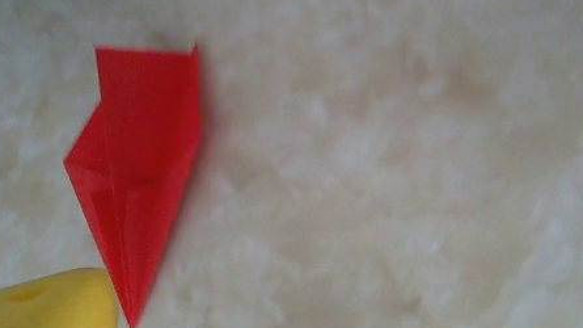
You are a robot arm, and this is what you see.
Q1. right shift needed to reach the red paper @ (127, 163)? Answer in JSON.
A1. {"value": false}

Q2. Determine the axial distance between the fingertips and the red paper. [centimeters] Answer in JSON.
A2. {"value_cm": 23.3}

